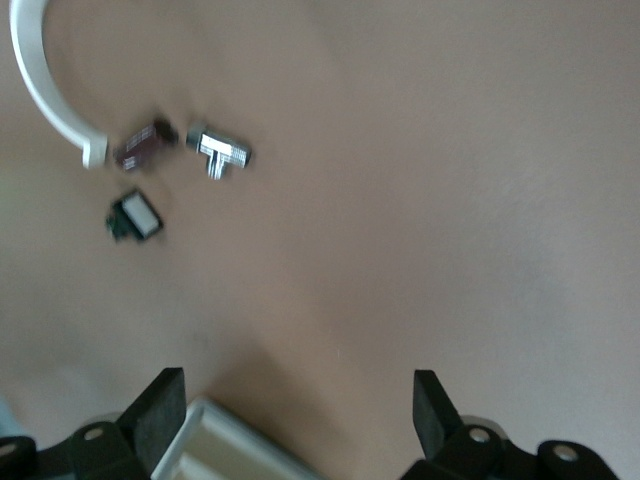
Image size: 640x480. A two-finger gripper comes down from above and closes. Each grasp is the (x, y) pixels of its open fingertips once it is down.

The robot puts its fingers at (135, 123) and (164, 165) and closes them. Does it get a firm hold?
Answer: Yes

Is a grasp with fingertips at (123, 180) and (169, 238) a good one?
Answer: Yes

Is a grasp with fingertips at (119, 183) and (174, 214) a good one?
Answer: No

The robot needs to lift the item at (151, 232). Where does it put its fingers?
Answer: [[110, 181], [160, 249]]

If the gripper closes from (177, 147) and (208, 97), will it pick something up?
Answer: No

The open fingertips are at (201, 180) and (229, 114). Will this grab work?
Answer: Yes

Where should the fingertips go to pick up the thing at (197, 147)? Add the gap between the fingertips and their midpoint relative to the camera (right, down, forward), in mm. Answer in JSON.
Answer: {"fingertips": [[213, 181], [227, 124]], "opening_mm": 60, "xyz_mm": [-98, -86, 370]}

